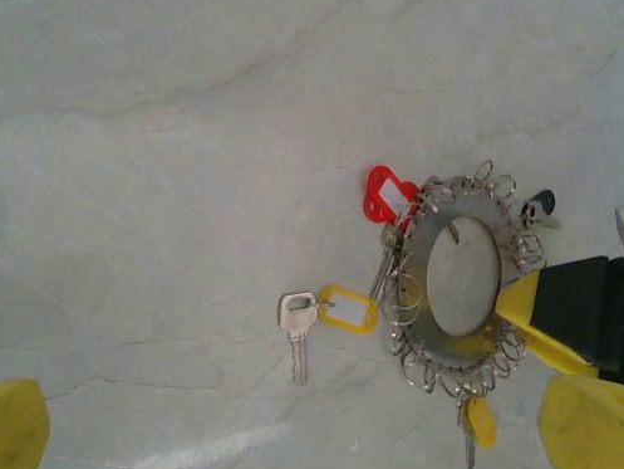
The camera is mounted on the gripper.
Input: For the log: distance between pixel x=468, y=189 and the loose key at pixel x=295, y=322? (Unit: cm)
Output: 17.0
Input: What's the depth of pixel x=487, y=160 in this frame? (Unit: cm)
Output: 37.7
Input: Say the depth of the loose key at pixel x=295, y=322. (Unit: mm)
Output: 275
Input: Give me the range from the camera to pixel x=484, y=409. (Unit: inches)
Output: 14.7
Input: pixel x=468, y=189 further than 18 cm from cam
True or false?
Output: true
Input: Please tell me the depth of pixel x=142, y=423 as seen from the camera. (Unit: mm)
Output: 228
